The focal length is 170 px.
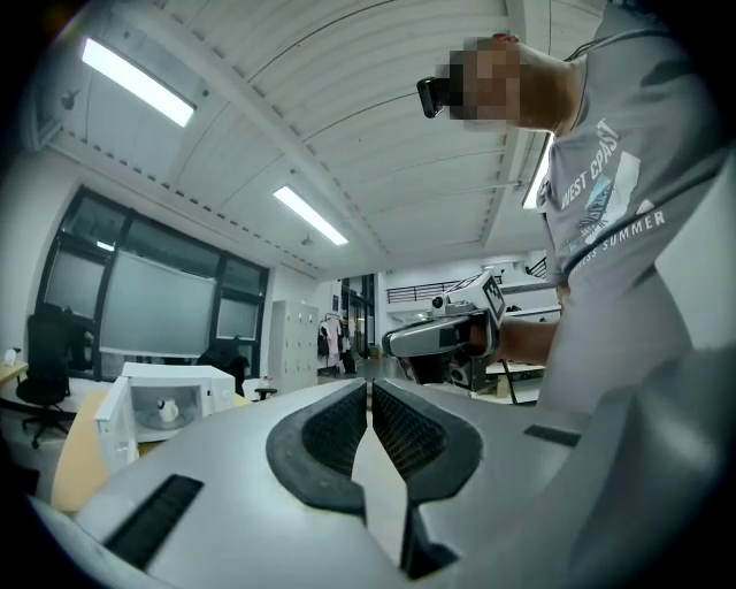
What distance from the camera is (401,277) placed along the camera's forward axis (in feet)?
18.65

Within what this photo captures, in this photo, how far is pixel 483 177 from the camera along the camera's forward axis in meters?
1.64

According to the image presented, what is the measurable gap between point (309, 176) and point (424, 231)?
2.07 meters

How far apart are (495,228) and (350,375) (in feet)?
14.38

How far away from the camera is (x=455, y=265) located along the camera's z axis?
525.7 cm

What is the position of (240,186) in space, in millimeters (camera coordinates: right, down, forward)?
(-1629, -1355, 1684)

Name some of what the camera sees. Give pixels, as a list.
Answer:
- cup [168,410]

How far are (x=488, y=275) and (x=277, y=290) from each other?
3723 millimetres

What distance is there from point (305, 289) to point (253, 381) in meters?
2.32

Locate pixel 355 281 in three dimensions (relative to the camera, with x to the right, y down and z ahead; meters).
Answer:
(-0.438, -0.395, 5.329)

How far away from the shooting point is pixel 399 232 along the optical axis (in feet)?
9.52

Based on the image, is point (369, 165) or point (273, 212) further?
point (273, 212)

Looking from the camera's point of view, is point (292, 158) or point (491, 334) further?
point (292, 158)

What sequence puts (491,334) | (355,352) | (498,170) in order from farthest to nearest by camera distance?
(355,352) > (498,170) > (491,334)

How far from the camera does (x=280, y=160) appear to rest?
4.765 ft

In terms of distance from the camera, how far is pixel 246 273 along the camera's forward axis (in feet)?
10.06

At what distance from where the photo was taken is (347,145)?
1.38m

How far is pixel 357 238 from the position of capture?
10.117 ft
